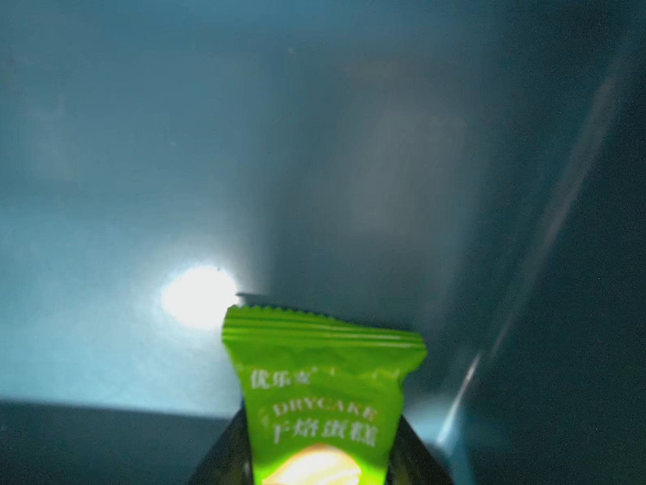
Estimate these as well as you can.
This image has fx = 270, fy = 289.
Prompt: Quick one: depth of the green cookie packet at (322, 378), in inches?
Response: approximately 2.9 inches

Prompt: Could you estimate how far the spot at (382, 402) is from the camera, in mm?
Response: approximately 73 millimetres

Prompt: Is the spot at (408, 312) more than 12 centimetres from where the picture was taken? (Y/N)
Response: N

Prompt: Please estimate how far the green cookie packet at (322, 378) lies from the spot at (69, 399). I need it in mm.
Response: approximately 98 millimetres

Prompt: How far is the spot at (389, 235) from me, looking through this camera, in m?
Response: approximately 0.074 metres

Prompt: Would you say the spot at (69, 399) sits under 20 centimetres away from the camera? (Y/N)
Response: Y

